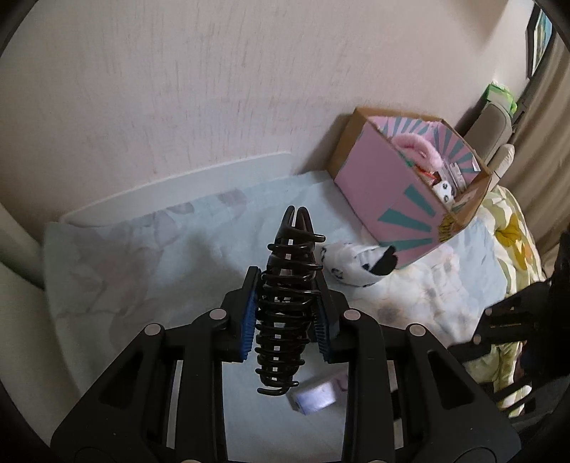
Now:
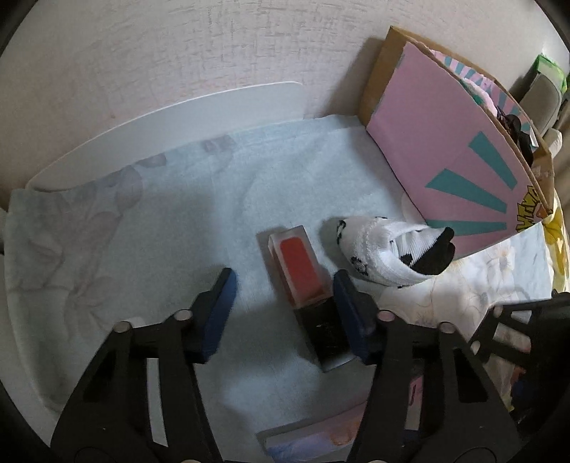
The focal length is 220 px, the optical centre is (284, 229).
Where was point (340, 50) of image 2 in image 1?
[319, 125]
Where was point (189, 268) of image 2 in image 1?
[226, 286]
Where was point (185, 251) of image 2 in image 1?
[221, 275]
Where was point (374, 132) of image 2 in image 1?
[340, 183]
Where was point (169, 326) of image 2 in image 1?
on the gripper
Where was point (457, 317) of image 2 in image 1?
[411, 306]
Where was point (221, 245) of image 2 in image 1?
[246, 269]
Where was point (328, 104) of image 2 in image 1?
[307, 163]
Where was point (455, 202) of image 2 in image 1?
[397, 229]
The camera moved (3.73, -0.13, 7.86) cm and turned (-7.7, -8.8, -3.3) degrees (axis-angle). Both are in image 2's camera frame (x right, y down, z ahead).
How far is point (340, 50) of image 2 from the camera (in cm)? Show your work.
Match in image 1: (319, 125)
Lens distortion: too large to triangulate
Depth by eye ≈ 13.3 cm
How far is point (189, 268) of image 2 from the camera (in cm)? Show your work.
Match in image 1: (226, 286)
Lens distortion: too large to triangulate
Depth by eye ≈ 13.6 cm
